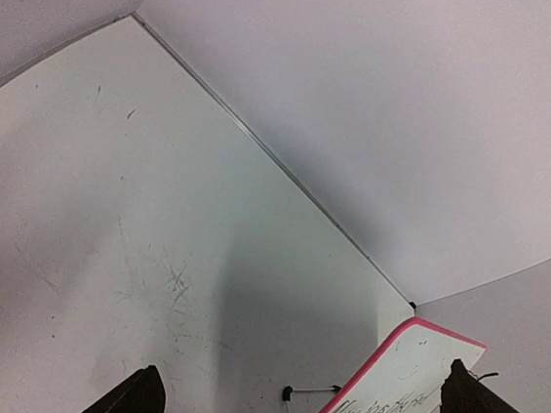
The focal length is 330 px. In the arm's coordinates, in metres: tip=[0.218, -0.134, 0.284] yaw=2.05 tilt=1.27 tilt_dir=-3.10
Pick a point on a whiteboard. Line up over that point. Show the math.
Whiteboard: pixel (393, 392)
Where the gripper would land: (63, 377)
Gap right in the image ≈ 0.298 m
Gap up in the image ≈ 0.020 m (measured parallel to the ground, though from here the point appears below the landing spot)
Image right, in the arm's axes = (cos(yaw), sin(yaw)) = (cos(2.05), sin(2.05)) = (-0.461, 0.887)
Image up, in the arm's axes = (-sin(yaw), cos(yaw)) = (-0.887, -0.461)
Move = gap right · image right + gap up · image up = 0.298 · (-0.461, 0.887) + 0.020 · (-0.887, -0.461) = (-0.155, 0.255) m
New position = tip + move = (0.218, -0.134) + (-0.155, 0.255) = (0.063, 0.121) m
Distance to move = √((-0.155)² + 0.255²) = 0.298 m
Lined up before moving (within 0.02 m)? 0.298 ≥ 0.02, so no
